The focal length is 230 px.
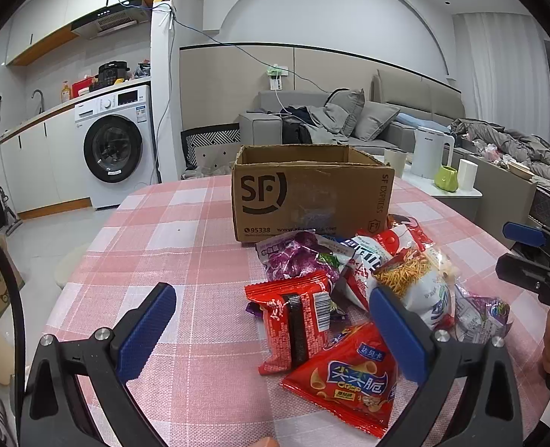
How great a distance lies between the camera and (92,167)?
1250mm

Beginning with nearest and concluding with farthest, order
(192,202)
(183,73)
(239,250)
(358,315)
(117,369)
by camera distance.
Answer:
1. (117,369)
2. (358,315)
3. (239,250)
4. (192,202)
5. (183,73)

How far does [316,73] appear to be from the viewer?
6.118 feet

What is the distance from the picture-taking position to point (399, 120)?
183.1cm

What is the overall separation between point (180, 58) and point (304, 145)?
1.981 metres

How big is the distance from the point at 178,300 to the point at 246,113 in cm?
182.2

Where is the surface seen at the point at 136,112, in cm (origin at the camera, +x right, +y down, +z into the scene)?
(-93.2, -73.6, 121.2)

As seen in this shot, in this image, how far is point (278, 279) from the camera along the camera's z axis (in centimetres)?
18.8

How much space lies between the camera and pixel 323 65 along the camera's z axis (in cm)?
183.6

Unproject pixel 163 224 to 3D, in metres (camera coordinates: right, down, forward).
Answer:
(-0.186, 0.002, 0.355)

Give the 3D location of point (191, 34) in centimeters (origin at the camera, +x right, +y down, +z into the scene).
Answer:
(-75.2, -169.6, 145.8)

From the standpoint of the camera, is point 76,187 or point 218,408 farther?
point 76,187

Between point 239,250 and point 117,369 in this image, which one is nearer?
point 117,369

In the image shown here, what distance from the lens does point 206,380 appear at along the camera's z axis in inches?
5.63

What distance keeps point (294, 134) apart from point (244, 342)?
4.438ft

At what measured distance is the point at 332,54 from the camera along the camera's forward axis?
1.790 metres

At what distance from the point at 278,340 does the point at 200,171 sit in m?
1.990

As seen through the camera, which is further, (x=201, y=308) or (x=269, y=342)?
(x=201, y=308)

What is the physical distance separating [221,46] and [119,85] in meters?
0.996

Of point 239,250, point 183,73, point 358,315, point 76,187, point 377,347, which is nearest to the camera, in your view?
point 377,347

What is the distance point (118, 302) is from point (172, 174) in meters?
1.522

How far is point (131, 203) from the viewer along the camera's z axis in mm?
428

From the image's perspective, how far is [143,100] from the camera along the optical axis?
1192 mm
